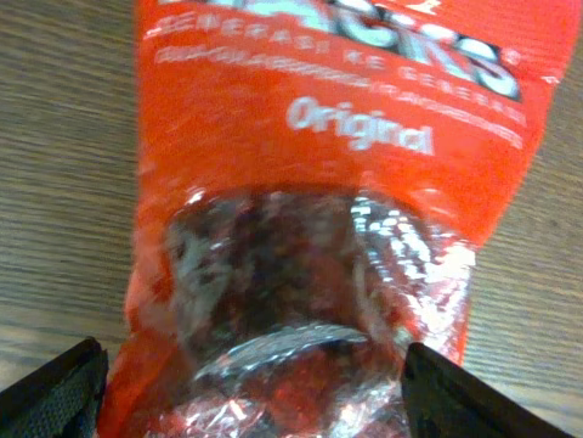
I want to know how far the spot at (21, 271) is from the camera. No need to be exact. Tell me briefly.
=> Seen from the camera, the spot at (21, 271) lies at a depth of 0.10 metres.
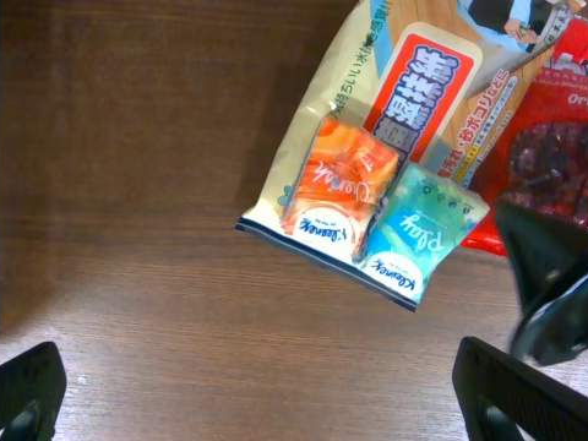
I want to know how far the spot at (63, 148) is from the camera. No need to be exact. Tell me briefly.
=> Seen from the camera, the spot at (63, 148) lies at a depth of 0.29 metres.
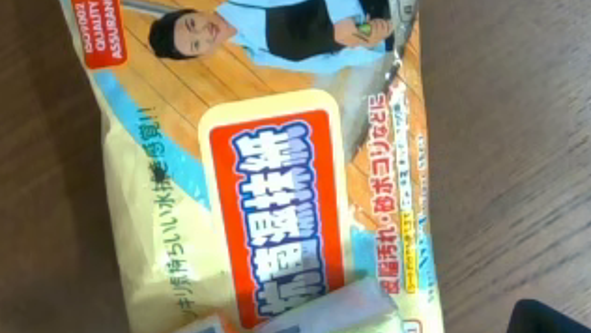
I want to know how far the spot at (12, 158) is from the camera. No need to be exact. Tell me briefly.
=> Seen from the camera, the spot at (12, 158) lies at a depth of 0.23 metres.
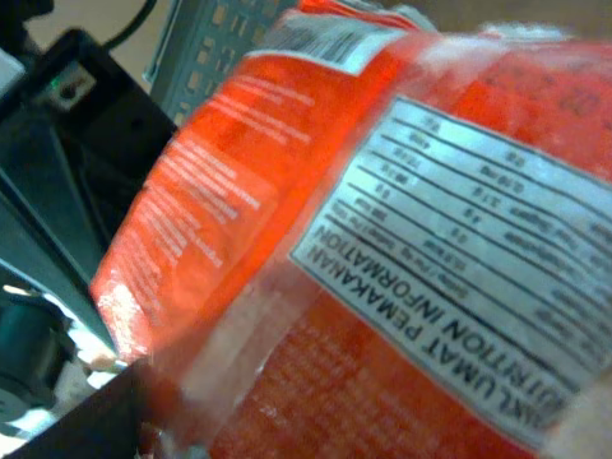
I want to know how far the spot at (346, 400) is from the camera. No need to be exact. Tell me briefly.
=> Seen from the camera, the spot at (346, 400) lies at a depth of 0.06 metres.
